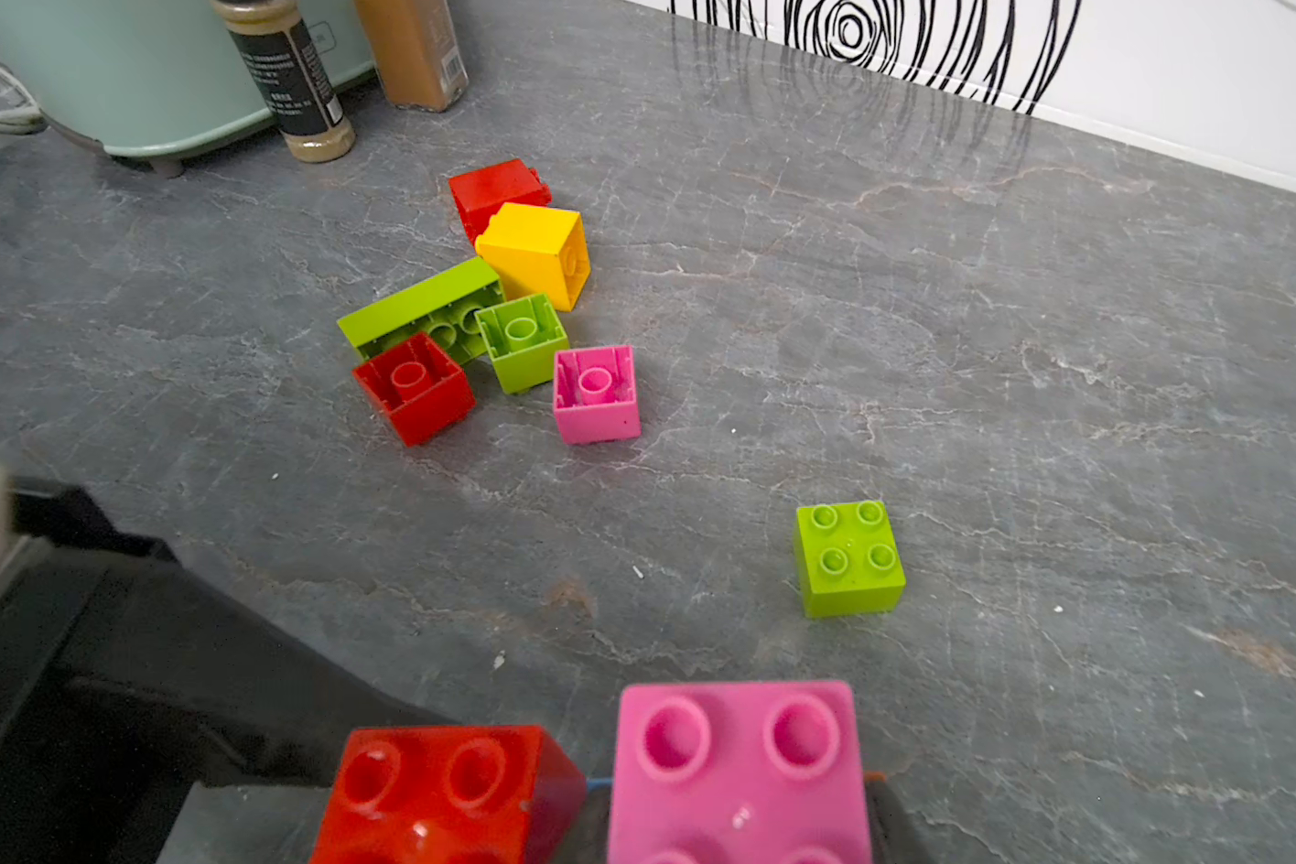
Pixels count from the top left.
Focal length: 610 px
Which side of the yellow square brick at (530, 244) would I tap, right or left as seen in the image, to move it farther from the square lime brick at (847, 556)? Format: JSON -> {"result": "right"}
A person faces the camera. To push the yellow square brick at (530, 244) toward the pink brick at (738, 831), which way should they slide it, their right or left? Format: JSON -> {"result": "left"}
